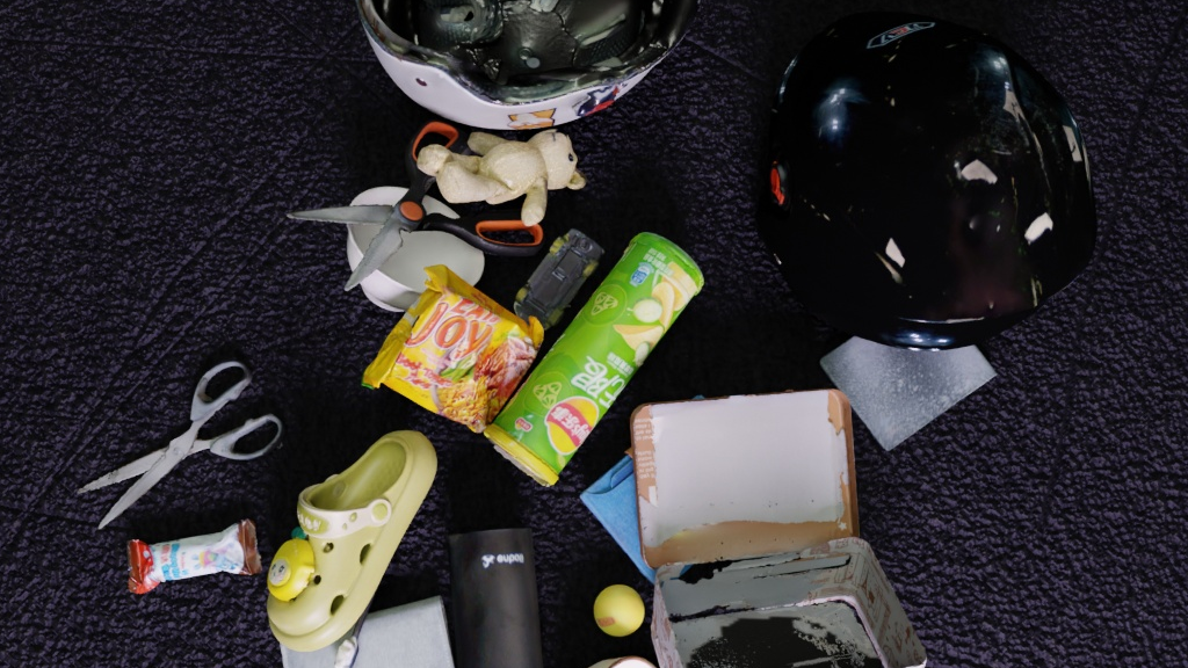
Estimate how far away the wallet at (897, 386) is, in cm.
90.2
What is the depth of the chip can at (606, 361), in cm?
87.0
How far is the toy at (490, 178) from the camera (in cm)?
87.3
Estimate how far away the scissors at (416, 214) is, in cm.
86.7
